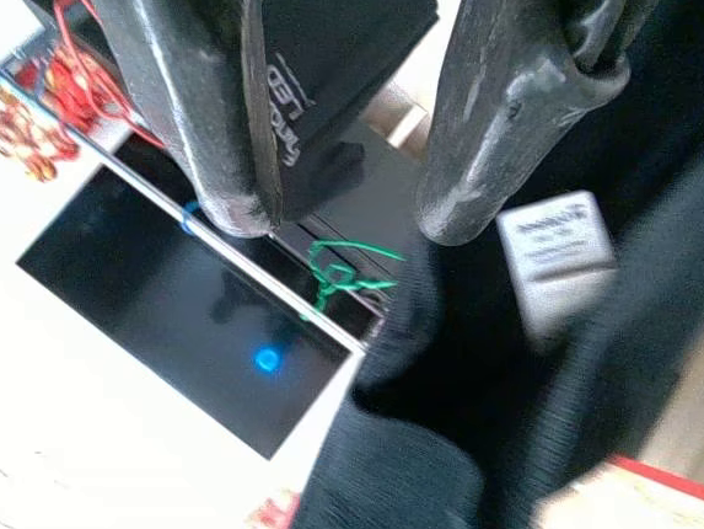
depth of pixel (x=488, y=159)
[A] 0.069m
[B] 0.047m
[A]
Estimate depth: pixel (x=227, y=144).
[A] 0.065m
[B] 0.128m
[A]
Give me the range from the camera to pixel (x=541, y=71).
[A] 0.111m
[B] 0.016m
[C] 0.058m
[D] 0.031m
[C]
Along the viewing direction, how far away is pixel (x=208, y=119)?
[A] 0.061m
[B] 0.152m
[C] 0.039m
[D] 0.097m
[A]
